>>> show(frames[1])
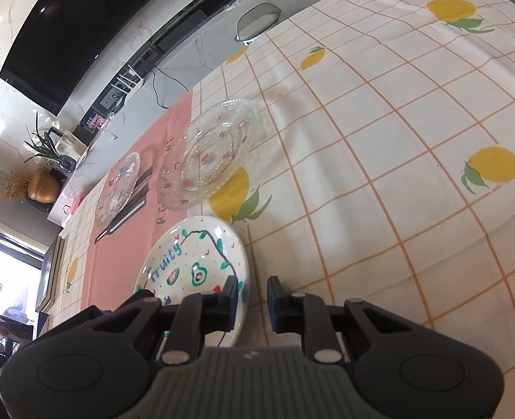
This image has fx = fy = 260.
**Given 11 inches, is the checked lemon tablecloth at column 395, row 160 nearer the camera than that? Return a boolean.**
true

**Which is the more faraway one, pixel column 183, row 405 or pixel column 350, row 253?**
That's pixel column 350, row 253.

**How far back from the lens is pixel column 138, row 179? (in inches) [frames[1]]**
Approximately 15.6 inches.

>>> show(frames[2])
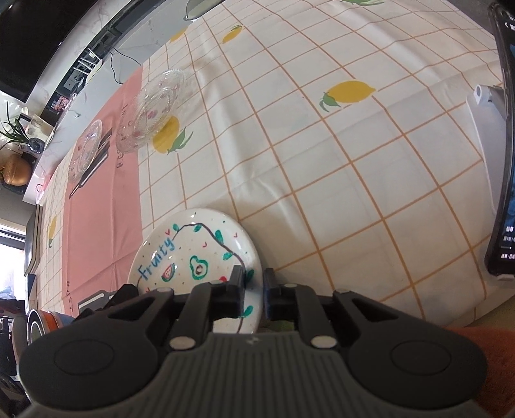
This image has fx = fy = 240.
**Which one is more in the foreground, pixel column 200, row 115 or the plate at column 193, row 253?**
The plate at column 193, row 253 is closest.

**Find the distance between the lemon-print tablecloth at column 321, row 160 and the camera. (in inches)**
Maybe 6.9 inches.

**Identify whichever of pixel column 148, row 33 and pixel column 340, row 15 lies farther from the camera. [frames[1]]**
Pixel column 148, row 33 is the farther one.

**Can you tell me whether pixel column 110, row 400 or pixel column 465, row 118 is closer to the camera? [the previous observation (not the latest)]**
Pixel column 110, row 400, by the look of it.

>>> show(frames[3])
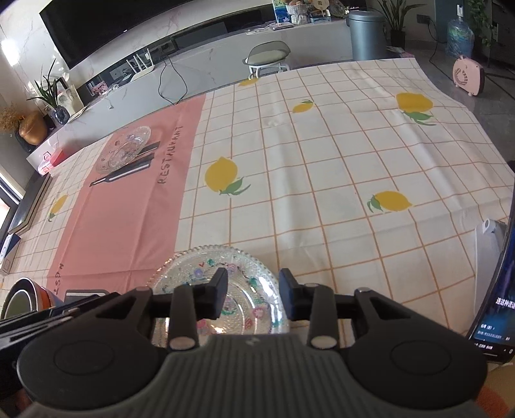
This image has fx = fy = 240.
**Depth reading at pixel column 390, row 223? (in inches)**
Somewhere near 8.7 inches.

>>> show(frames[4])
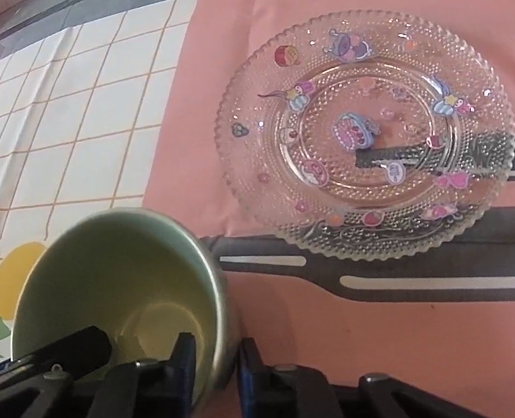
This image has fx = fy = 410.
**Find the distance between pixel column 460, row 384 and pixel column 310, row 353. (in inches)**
Just about 2.6 inches.

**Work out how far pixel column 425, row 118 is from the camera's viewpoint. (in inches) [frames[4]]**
7.7 inches from the camera.

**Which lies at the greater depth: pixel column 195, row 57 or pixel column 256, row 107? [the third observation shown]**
That's pixel column 195, row 57.

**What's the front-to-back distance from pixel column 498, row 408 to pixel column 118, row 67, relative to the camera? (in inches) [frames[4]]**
6.1 inches.

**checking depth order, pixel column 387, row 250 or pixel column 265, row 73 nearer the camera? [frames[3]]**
pixel column 387, row 250

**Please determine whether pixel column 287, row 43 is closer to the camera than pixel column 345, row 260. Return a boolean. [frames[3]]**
false

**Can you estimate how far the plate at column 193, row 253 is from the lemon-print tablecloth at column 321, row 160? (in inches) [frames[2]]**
They're about 4.9 inches apart.

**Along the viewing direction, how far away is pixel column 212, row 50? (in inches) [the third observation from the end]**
Maybe 11.6 inches.

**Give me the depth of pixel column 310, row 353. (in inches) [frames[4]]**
Roughly 6.5 inches.

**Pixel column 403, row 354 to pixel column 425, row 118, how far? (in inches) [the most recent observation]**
Somewhere around 4.5 inches.

